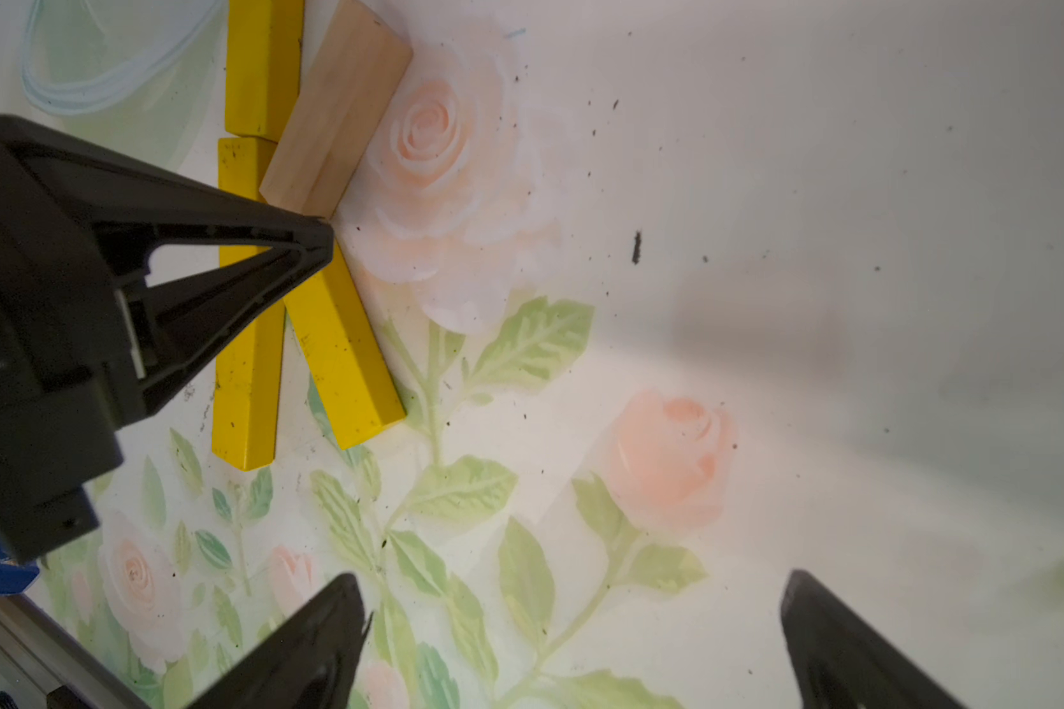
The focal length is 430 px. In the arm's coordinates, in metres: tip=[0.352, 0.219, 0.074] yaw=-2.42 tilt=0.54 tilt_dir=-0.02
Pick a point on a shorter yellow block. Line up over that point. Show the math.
Shorter yellow block: pixel (324, 306)
Going straight down, the gripper lands at: (647, 474)
Offset right in the image ≈ -0.142 m
Offset up in the image ≈ 0.055 m
Image right, in the arm's axes = (cos(yaw), sin(yaw)) = (cos(-2.42), sin(-2.42)) = (-0.751, -0.661)
Image up, in the arm's axes = (-sin(yaw), cos(yaw)) = (0.661, -0.751)
Move = offset right × image right + offset up × image up = -0.142 × (-0.751, -0.661) + 0.055 × (0.661, -0.751) = (0.143, 0.053) m
Target = tip + move = (0.352, 0.219) + (0.143, 0.053) = (0.495, 0.272) m
Length of the move = √(0.143² + 0.053²) = 0.153 m
Lined up already (within 0.02 m)? 0.153 ≥ 0.02, so no
